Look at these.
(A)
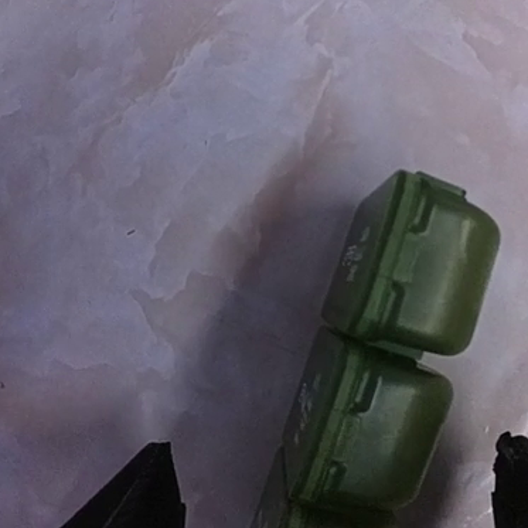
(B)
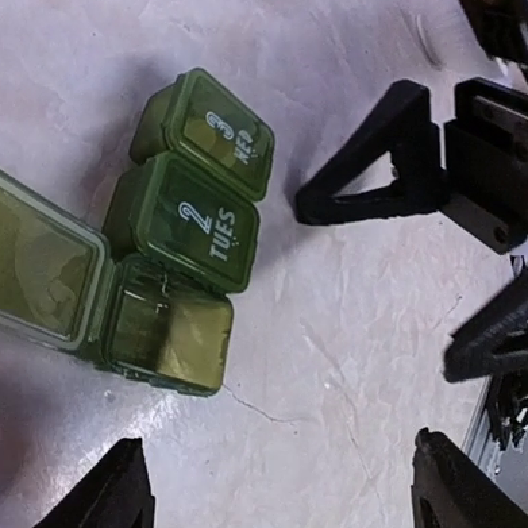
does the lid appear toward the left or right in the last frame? Left
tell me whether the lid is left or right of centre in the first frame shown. Right
